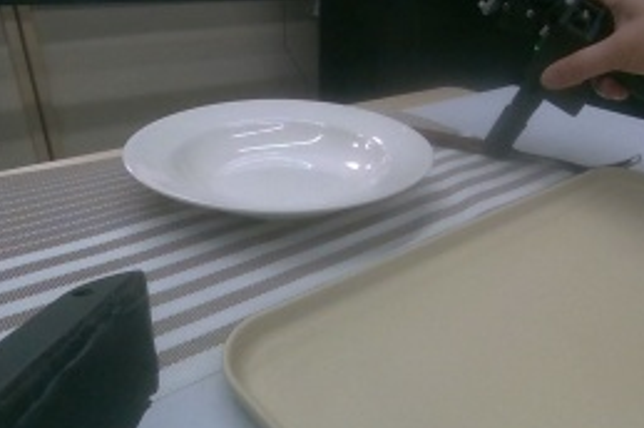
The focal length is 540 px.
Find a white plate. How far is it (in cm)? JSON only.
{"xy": [269, 160], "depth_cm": 42.7}
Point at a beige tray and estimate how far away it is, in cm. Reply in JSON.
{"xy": [451, 381], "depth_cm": 23.4}
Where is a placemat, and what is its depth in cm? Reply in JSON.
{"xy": [6, 237], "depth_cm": 32.4}
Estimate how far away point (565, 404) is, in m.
0.23
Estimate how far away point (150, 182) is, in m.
0.32
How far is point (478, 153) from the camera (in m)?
0.49
